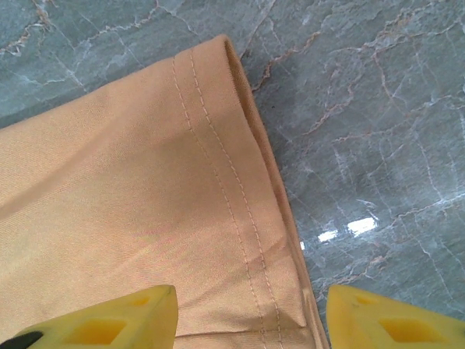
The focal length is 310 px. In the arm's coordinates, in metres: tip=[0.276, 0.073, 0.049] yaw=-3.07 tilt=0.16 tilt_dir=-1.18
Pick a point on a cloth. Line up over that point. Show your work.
Cloth: at (142, 185)
Where the gripper would land: (255, 256)
Offset right in the image ~ -0.042 m
Offset up in the image ~ 0.027 m
Image right, in the arm's axes = (cos(yaw), sin(yaw)) = (cos(-3.07), sin(-3.07)) = (-0.997, -0.072)
Image up, in the arm's axes = (-sin(yaw), cos(yaw)) = (0.072, -0.997)
Move = offset right * image right + offset up * image up = -0.042 * (-0.997, -0.072) + 0.027 * (0.072, -0.997) = (0.044, -0.024) m
Target = tip + move = (0.276, 0.073) + (0.044, -0.024) = (0.320, 0.049) m
Length of the move = sqrt(0.044**2 + (-0.024)**2) = 0.050 m
Already lined up (within 0.02 m)? 0.050 >= 0.02, so no
